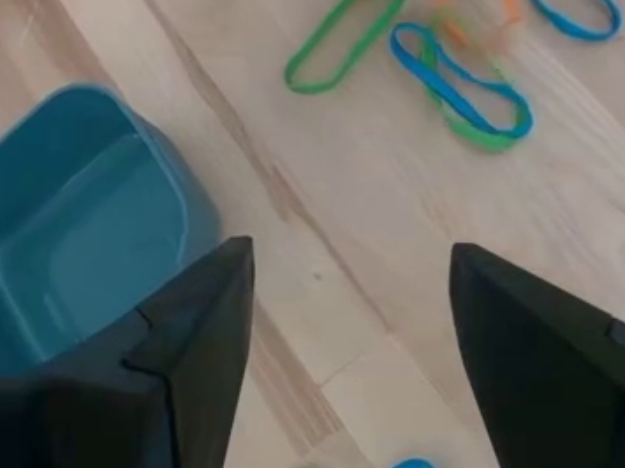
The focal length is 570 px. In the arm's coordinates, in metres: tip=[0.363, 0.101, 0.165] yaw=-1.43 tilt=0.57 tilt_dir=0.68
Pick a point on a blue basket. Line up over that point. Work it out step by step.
Blue basket: pixel (76, 219)
Spot straight below the gripper: (438, 245)
Error right in the image ~ -0.198 m
Error up in the image ~ 0.014 m
Image right, in the arm's axes = (cos(yaw), sin(yaw)) = (cos(-1.43), sin(-1.43)) = (0.140, -0.990)
Image up, in the arm's axes = (-sin(yaw), cos(yaw)) = (0.990, 0.140)
Move = error right * image right + error up * image up = -0.198 * (0.140, -0.990) + 0.014 * (0.990, 0.140) = (-0.014, 0.198) m
New position = tip + move = (0.363, 0.101) + (-0.014, 0.198) = (0.349, 0.299) m
Distance to move = sqrt((-0.014)**2 + 0.198**2) = 0.198 m
Lined up before moving (within 0.02 m)? 0.198 >= 0.02, so no
